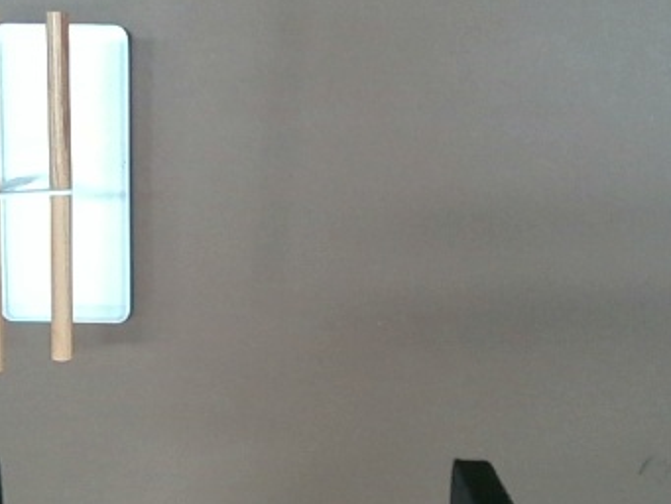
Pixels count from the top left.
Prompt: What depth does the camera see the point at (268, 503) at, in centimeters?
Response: Estimated at 66.8 cm.

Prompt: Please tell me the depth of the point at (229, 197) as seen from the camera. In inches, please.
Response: 24.4 in.

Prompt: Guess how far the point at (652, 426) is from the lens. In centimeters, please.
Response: I'd say 68.8 cm.

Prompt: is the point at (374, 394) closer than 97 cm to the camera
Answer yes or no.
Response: yes

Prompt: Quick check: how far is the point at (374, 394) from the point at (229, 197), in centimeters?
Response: That's roughly 20.8 cm.

